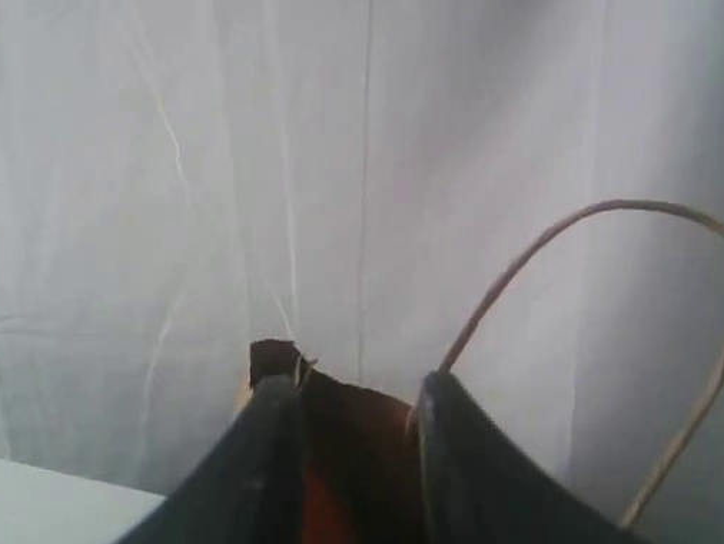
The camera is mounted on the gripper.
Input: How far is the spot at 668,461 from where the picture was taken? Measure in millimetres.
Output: Around 509 mm.
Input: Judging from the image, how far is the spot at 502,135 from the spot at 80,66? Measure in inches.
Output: Around 12.7 in.
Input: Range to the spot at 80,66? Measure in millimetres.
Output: Around 532 mm.
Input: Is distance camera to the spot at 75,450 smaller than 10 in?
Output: No.
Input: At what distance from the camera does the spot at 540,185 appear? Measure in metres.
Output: Around 0.466 m.
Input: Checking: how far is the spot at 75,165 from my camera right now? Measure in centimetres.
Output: Around 56.8 cm.
